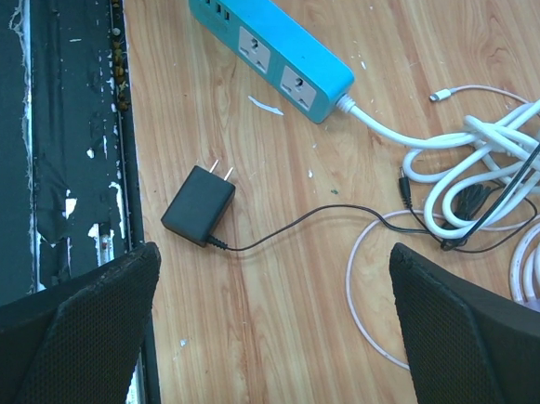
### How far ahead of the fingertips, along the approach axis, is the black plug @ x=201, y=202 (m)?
0.103 m

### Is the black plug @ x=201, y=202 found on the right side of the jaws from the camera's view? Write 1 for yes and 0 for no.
0

